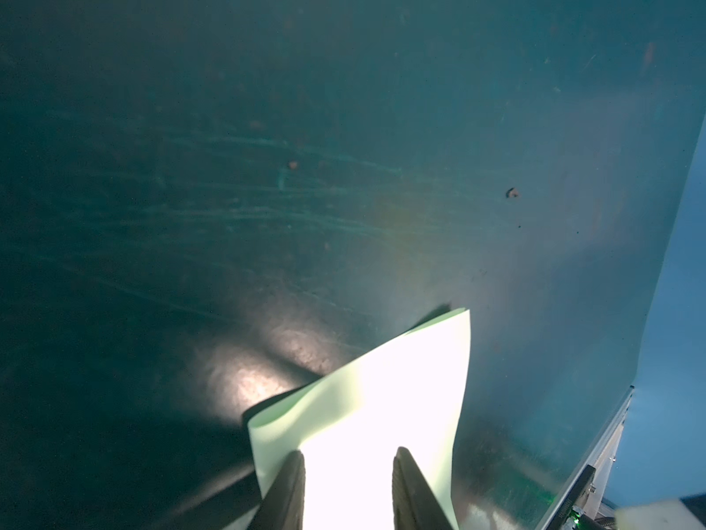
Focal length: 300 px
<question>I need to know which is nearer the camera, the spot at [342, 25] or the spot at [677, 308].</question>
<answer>the spot at [342, 25]</answer>
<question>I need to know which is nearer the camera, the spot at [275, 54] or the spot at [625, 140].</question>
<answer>the spot at [275, 54]</answer>
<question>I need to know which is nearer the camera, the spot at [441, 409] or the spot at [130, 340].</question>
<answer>the spot at [130, 340]</answer>
